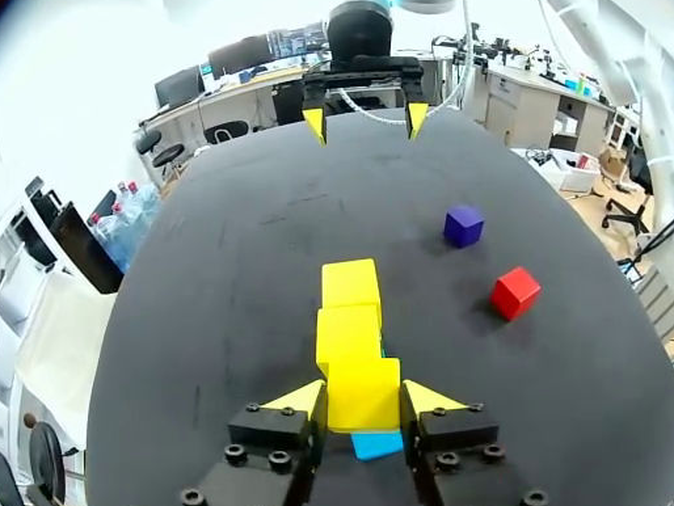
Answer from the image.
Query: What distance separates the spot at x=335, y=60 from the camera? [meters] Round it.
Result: 0.27 meters.
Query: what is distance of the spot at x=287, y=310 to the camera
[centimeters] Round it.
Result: 25 centimeters.
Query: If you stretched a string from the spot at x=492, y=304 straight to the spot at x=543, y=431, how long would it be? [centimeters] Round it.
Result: 13 centimeters.
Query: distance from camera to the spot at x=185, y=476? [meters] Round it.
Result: 0.15 meters.
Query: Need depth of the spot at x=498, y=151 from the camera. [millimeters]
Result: 431 millimeters.
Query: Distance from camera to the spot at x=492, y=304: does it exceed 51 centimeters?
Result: No.
